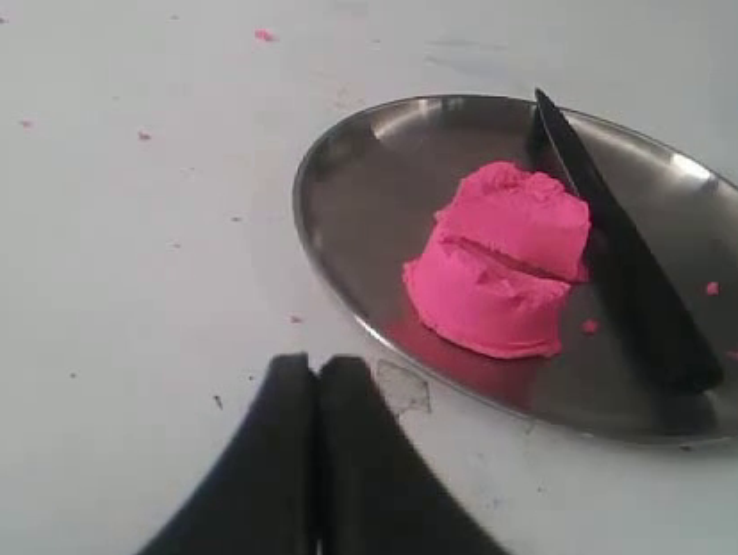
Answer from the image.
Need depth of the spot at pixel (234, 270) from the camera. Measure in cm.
39.4

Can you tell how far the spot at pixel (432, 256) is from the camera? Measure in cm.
39.4

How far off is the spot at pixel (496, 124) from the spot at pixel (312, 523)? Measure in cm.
46.5

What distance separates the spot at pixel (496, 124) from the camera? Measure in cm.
52.9

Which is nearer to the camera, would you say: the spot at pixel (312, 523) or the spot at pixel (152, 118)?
spot at pixel (312, 523)

